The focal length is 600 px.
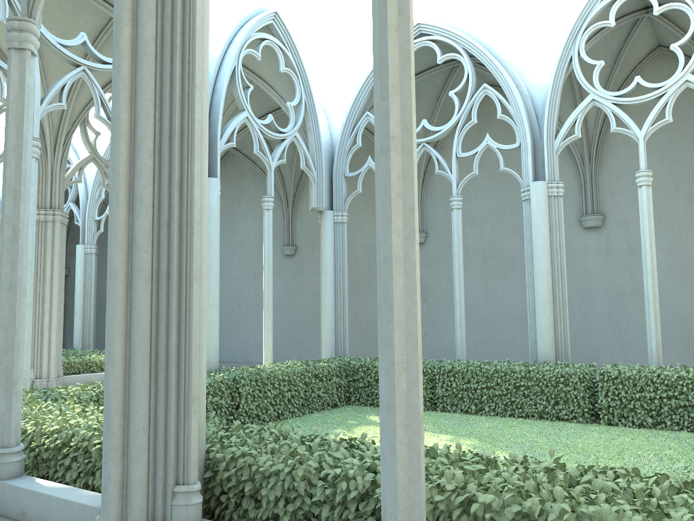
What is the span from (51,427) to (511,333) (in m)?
12.2

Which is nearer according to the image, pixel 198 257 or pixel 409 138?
pixel 409 138

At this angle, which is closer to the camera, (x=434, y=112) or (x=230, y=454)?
(x=230, y=454)

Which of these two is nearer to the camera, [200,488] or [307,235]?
[200,488]

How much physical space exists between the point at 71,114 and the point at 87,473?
10.2 m

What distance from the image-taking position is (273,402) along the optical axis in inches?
378

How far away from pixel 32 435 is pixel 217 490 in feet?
6.81

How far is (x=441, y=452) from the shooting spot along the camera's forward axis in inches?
136

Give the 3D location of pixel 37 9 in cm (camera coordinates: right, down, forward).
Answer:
(-245, -199, 476)

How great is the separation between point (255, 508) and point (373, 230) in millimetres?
14386

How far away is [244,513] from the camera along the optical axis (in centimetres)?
364

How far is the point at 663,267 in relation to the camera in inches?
526

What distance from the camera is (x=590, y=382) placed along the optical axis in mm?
9100

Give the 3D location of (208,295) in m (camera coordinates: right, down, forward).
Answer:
(-2.25, 0.57, 9.76)

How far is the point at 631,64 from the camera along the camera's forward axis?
13707 millimetres

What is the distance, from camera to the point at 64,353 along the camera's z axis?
55.5ft

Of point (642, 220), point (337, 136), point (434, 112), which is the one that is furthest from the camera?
point (434, 112)

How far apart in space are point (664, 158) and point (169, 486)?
1351 cm

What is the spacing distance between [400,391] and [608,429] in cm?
732

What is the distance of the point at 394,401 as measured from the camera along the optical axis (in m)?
2.57

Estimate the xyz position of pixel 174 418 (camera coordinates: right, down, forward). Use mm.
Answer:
(-959, 876, 3342)

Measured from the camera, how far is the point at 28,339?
7.48m

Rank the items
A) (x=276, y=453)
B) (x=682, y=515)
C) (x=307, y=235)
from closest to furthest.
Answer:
1. (x=682, y=515)
2. (x=276, y=453)
3. (x=307, y=235)
